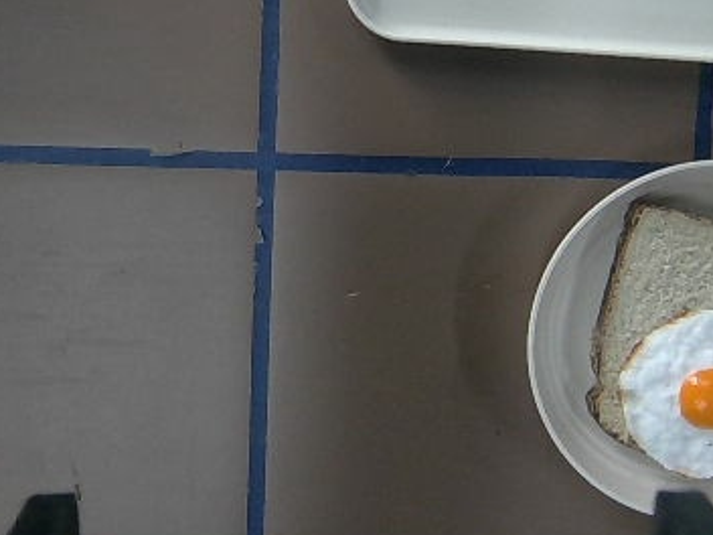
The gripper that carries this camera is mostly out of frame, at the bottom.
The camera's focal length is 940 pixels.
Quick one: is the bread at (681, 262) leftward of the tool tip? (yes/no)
No

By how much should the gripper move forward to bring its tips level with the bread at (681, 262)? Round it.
14 inches ahead.

